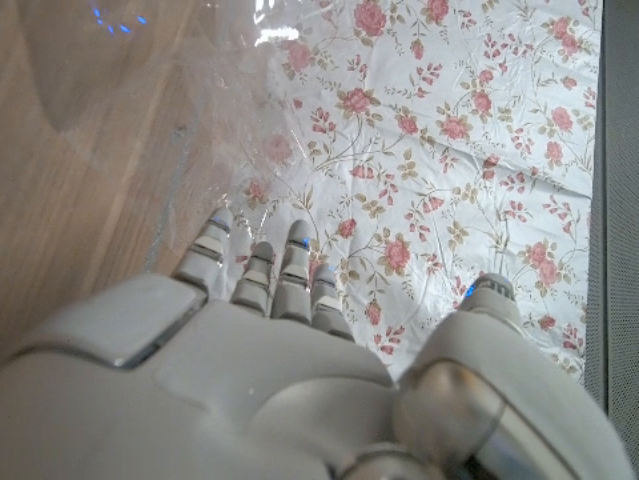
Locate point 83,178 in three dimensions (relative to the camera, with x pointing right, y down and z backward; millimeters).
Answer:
(-135, -32, -173)

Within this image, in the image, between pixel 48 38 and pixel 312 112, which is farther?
pixel 312 112

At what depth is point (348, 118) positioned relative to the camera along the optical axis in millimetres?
673

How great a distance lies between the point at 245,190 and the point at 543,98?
0.790 metres

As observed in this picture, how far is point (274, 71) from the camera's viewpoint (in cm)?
66.1

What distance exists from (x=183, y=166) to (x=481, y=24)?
33.38 inches

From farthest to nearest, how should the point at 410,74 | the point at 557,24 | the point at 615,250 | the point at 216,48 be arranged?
the point at 615,250, the point at 557,24, the point at 410,74, the point at 216,48

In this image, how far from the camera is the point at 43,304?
6.43 inches

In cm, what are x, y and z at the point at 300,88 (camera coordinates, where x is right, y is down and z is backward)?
(-4.2, -30.8, -66.7)

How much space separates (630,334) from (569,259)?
83.9cm

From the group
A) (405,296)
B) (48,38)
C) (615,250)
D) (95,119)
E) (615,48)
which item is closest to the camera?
(48,38)

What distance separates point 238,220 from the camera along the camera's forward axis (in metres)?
0.589

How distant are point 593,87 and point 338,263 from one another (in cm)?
84.4

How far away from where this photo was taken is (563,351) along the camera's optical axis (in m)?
0.673

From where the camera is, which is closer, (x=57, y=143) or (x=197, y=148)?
(x=57, y=143)

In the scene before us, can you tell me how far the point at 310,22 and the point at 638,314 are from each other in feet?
5.096

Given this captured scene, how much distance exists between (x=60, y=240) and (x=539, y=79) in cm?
102.1

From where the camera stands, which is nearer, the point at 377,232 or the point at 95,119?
the point at 95,119

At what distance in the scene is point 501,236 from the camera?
0.687m

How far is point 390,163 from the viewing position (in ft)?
2.226

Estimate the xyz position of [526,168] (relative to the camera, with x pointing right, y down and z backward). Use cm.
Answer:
(51.3, -16.2, -73.0)

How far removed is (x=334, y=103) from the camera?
67.3cm

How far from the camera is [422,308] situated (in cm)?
61.0
